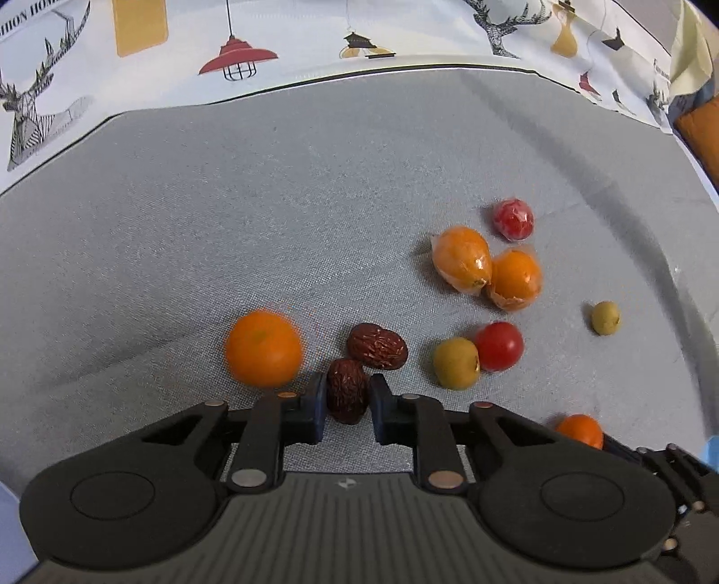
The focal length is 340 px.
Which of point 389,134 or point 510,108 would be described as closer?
point 389,134

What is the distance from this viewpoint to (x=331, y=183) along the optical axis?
0.689 ft

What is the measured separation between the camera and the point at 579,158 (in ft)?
0.875

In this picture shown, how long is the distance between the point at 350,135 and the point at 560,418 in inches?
9.65

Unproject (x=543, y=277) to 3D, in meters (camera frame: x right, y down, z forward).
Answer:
(0.137, -0.015, 0.208)

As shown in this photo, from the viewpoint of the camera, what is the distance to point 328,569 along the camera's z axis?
0.038 meters

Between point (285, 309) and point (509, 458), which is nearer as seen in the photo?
point (509, 458)

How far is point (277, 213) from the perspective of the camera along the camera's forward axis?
0.196 m

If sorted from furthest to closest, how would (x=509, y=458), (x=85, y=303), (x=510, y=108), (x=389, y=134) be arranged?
1. (x=510, y=108)
2. (x=389, y=134)
3. (x=85, y=303)
4. (x=509, y=458)

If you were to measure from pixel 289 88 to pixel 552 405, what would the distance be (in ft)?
1.041

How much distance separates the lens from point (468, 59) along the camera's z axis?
306mm

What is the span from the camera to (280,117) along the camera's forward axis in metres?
0.230

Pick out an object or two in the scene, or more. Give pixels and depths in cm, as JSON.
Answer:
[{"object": "loose orange", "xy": [264, 349], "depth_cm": 14.2}, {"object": "wrinkled red date", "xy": [346, 390], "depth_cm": 13.4}, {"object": "grey cloth", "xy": [269, 224], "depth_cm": 19.2}]

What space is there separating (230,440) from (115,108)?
0.307 metres

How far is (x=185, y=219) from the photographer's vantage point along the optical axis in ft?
0.607

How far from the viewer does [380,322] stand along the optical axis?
0.178 meters

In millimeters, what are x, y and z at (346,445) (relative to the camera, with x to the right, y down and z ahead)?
(-2, 71, 151)

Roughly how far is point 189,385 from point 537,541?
0.158m
